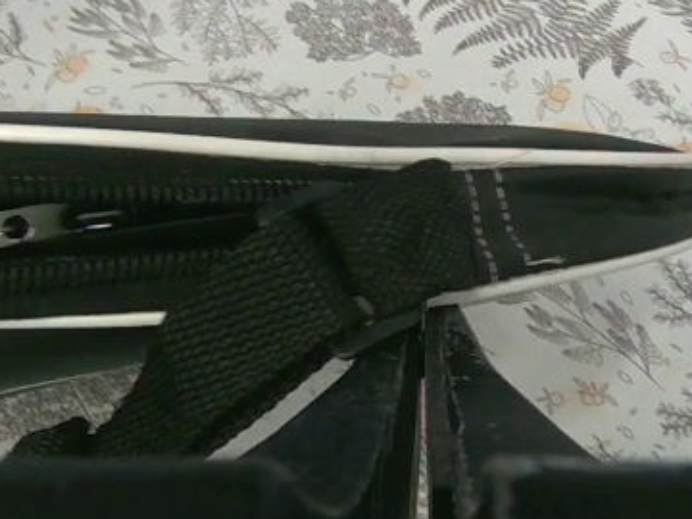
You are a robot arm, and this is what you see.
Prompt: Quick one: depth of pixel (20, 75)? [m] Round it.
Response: About 0.43 m

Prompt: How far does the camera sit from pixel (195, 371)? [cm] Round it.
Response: About 13 cm

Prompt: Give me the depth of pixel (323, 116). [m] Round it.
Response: About 0.41 m

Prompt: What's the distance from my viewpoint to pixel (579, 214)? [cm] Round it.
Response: About 14 cm

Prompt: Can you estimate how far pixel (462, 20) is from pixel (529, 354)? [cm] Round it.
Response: About 19 cm

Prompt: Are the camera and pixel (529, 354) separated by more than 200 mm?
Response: Yes

